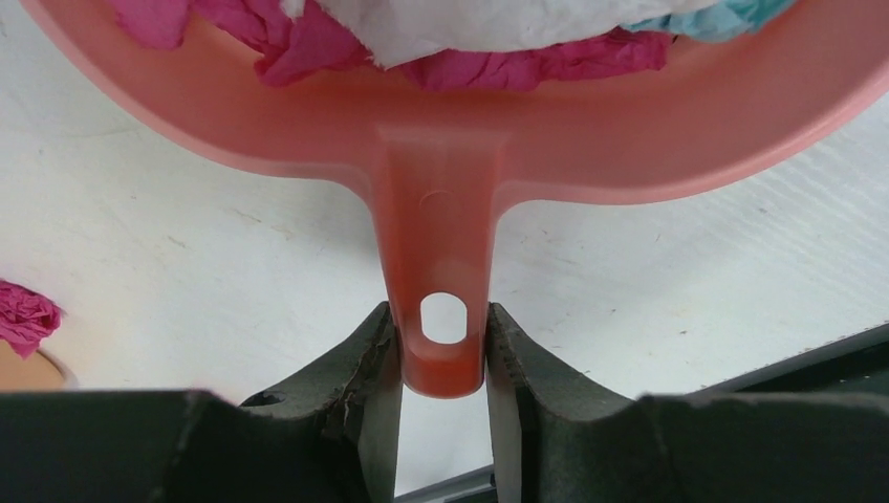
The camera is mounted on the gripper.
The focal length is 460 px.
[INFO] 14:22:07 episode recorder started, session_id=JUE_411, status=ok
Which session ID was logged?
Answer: JUE_411
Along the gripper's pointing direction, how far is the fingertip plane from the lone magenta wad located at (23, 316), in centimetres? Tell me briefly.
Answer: Looks like 4.7 centimeters.
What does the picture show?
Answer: A gripper holds the handle of a pinkish-red dustpan containing crumpled magenta, white and light blue pieces above a pale, marked surface.
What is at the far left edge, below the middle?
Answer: a crumpled magenta wad
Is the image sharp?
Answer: It is fairly clear overall, though slightly soft in fine detail.
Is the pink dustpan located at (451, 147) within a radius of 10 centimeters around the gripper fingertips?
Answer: Yep.
